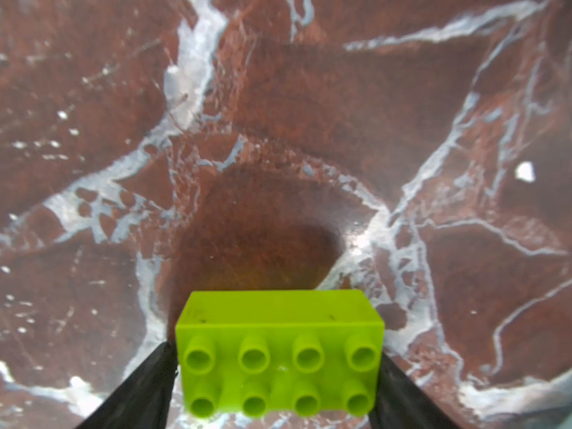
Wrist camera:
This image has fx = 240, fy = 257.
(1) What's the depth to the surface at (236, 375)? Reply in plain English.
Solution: About 7.4 cm from the camera.
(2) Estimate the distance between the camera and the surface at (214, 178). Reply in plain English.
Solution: Roughly 7.9 cm.
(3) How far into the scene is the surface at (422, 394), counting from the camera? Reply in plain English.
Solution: Around 6.9 cm.
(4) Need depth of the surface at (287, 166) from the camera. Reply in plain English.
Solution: 8.1 cm.
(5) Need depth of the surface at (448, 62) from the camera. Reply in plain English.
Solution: Close to 7.9 cm.
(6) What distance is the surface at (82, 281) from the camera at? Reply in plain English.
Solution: The camera is 8.2 cm from the surface at (82, 281).
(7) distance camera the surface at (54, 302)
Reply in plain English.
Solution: Depth: 8.3 cm.
